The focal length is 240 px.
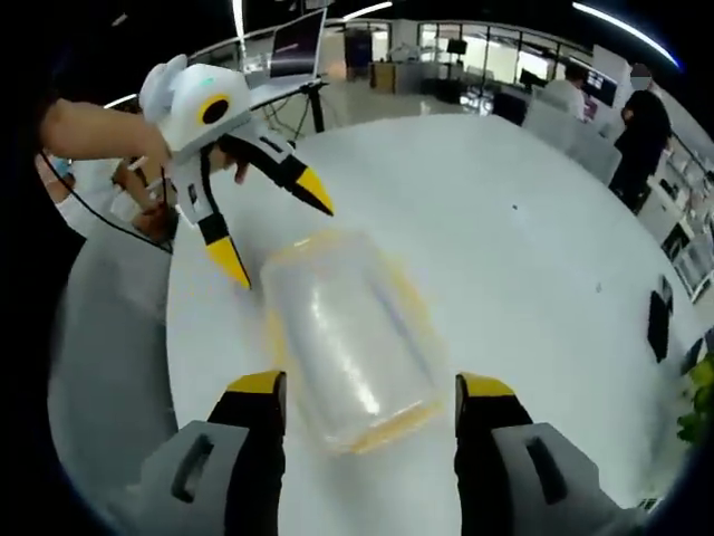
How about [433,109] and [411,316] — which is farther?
[433,109]

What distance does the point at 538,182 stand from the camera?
1.344 feet

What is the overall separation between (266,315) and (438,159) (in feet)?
1.458

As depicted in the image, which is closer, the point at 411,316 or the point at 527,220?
the point at 411,316

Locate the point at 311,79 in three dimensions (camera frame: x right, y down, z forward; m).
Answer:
(-0.152, -0.531, 0.482)

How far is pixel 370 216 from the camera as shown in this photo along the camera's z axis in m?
0.340

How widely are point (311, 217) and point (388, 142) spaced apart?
1.021 feet

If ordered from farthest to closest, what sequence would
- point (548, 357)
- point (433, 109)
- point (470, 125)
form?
point (433, 109), point (470, 125), point (548, 357)

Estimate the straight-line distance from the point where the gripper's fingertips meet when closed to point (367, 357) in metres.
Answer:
0.096

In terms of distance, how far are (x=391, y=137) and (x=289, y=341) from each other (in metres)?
0.523

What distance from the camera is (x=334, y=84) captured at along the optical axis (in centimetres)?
421.6

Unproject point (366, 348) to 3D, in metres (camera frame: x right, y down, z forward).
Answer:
(0.000, 0.075, 0.224)

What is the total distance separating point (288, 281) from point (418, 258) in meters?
0.162

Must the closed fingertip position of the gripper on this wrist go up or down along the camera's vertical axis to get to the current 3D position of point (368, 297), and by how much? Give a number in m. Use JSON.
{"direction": "up", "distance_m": 0.027}

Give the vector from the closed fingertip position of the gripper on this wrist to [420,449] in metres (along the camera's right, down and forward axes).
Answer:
(0.036, 0.101, 0.035)

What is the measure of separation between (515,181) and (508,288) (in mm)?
296

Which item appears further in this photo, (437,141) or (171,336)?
(437,141)

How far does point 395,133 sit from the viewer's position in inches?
21.51

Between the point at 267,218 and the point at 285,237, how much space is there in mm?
64

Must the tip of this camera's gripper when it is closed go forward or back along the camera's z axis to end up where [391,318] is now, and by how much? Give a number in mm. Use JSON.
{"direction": "forward", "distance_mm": 115}

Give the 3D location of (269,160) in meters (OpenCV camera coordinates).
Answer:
(-0.086, -0.099, 0.181)

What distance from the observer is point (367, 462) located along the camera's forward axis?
0.158 m

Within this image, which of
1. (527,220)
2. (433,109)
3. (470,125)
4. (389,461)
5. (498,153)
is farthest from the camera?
(433,109)

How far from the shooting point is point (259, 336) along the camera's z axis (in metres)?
0.235

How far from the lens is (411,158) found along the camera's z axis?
0.451 metres

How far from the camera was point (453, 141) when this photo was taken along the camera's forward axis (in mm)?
517

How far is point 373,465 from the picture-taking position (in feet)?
0.512
